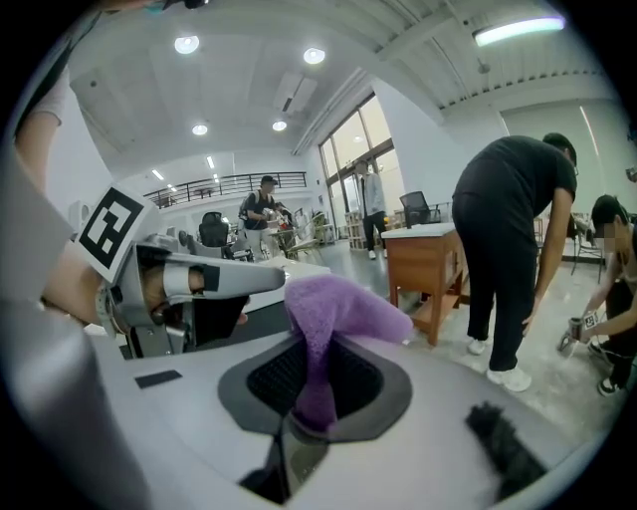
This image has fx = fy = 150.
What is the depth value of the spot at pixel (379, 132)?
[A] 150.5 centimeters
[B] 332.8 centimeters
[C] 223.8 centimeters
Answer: B
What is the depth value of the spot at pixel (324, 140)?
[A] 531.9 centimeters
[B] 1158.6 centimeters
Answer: A
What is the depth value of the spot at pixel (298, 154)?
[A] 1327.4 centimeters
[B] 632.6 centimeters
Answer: B
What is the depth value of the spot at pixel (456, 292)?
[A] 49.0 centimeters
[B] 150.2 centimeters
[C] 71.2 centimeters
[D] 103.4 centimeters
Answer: D
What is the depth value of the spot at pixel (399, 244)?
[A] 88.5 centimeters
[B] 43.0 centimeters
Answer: A
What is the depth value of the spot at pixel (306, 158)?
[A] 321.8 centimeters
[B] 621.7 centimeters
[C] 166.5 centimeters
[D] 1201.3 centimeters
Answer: B
